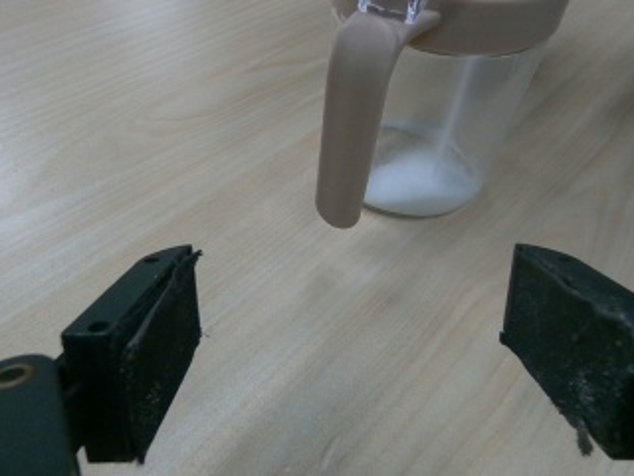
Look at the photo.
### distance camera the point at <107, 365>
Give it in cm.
Approximately 6.2 cm.

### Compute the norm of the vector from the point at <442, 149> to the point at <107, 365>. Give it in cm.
About 13.7 cm, straight-line.

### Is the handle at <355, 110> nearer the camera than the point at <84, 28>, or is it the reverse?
The handle at <355, 110> is in front.

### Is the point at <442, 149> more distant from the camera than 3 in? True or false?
true

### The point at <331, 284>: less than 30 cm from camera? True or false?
true

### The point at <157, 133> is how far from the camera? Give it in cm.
Roughly 21.9 cm from the viewpoint.

